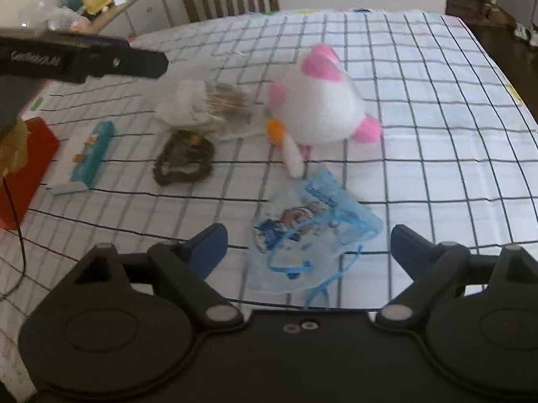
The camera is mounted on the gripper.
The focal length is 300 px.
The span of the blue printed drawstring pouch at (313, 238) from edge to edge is eleven centimetres.
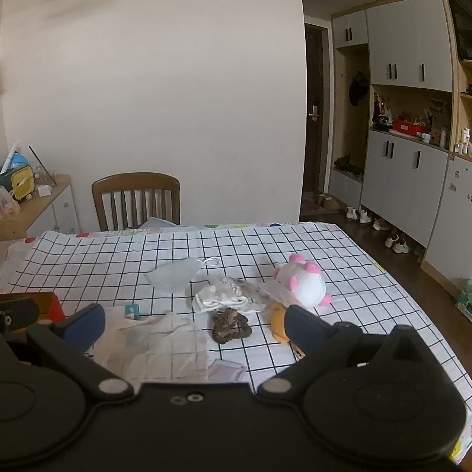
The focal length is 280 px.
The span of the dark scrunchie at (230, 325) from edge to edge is seven centimetres.
